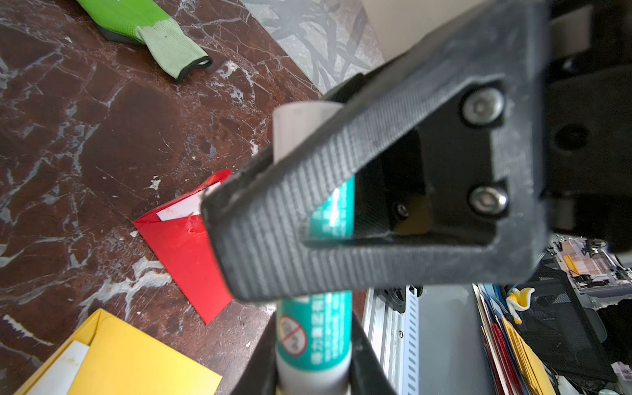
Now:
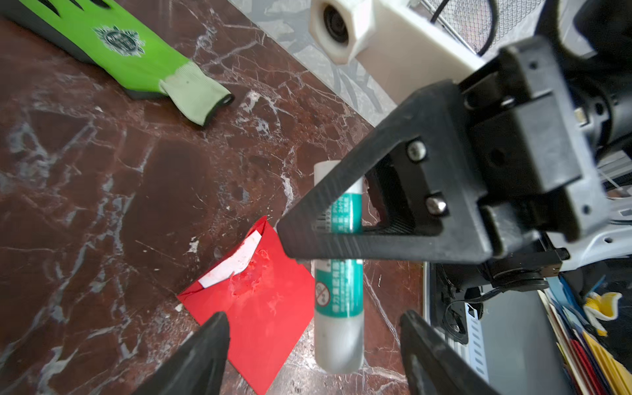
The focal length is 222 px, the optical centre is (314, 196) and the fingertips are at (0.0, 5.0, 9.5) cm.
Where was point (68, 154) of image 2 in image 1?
[30, 73]
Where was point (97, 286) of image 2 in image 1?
[50, 199]
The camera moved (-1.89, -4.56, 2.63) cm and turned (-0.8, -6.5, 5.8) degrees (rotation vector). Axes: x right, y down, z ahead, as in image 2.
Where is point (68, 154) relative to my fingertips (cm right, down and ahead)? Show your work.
Same point in image 1: (30, 73)
Lens distortion: small, but non-square pixels can throw off triangulation
Estimated depth ≈ 19.8 cm
Right of the camera ≈ -22.1 cm
Down from the camera ≈ -3.5 cm
From the fingertips = (right, down, depth) − fingertips = (-22.1, -3.5, 19.8) − (0.0, 5.0, 9.5) = (-22.1, -8.5, 10.3) cm
Between the fingers? no
